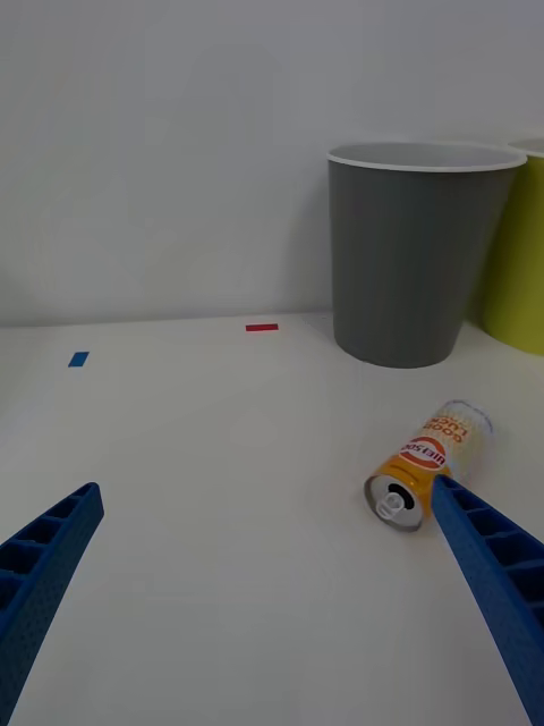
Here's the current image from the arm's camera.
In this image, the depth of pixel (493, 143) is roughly 564 mm.
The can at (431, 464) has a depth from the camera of 340 mm.
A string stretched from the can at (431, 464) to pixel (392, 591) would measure 96 mm.
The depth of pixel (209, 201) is 577 mm.
